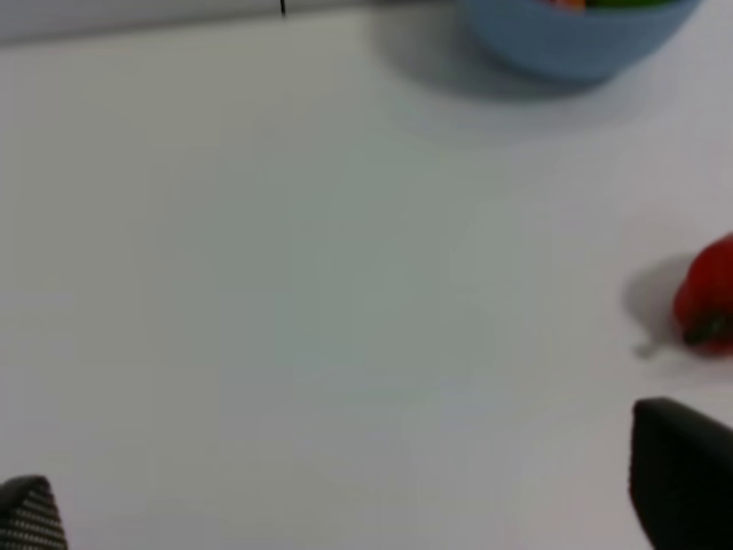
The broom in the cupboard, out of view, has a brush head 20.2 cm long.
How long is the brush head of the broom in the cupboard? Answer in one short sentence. The broom's brush head is 20.2 cm long.
distance from the point at (336, 358) to the bowl @ (572, 40)? (in m) 0.288 m.
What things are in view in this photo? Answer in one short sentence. A blue bowl with colourful items in it, a red object with a dark green part, and dark gripper parts are seen over a white surface.
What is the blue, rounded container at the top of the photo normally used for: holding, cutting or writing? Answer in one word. Holding
How far back from the lens is the bowl @ (572, 40)? (in m) 0.502 m.
Are the camera and the point at (726, 301) separated by more than 0.18 m? Write 1 for yes and 0 for no. 1
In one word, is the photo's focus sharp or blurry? Blurry
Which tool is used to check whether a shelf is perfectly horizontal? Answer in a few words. A spirit level
From the camera, how far is the point @ (708, 293)? (in m) 0.392 m.
